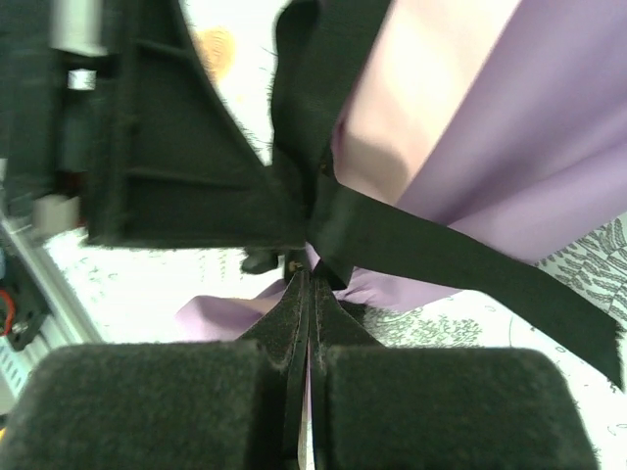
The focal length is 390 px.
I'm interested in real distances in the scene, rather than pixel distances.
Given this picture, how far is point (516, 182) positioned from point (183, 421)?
0.172m

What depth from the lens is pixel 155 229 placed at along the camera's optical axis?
128mm

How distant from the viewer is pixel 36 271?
0.394 metres

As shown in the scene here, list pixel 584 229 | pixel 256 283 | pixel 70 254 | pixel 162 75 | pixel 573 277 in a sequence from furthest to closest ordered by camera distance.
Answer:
pixel 70 254, pixel 256 283, pixel 573 277, pixel 584 229, pixel 162 75

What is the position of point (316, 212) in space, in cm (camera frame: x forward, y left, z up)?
(16.0, -0.1, 0.8)

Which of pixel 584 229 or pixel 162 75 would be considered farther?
pixel 584 229

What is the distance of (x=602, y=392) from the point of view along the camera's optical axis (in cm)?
18.7

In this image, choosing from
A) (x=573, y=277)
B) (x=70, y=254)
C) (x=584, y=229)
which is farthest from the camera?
(x=70, y=254)

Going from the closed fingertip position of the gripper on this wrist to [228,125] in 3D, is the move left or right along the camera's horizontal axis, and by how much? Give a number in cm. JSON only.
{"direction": "left", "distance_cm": 2.9}

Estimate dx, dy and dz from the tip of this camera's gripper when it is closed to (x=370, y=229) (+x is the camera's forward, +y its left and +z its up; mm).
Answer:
(3, -24, 21)

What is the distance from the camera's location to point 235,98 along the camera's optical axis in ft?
0.915

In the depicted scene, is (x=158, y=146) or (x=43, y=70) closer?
(x=43, y=70)

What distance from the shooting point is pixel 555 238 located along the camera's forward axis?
161 mm

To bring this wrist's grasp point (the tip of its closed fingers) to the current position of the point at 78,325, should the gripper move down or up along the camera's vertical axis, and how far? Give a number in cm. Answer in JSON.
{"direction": "down", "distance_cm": 6.9}

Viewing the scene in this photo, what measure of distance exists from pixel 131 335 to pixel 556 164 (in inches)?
13.15

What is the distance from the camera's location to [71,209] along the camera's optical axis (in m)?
0.096

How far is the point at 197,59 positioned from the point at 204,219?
53mm

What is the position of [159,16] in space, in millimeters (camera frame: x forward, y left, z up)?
(116, 48, 66)

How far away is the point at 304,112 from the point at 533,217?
0.105 metres

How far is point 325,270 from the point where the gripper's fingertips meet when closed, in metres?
0.017

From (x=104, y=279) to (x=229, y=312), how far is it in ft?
0.722

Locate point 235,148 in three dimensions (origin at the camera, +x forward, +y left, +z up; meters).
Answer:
(0.141, 0.029, 0.031)

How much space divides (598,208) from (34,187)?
0.618 feet

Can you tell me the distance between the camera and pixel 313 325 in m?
0.094

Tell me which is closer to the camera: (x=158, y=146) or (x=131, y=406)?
(x=131, y=406)

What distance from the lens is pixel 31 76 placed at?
0.089 m

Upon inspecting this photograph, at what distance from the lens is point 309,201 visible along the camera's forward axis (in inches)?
6.55
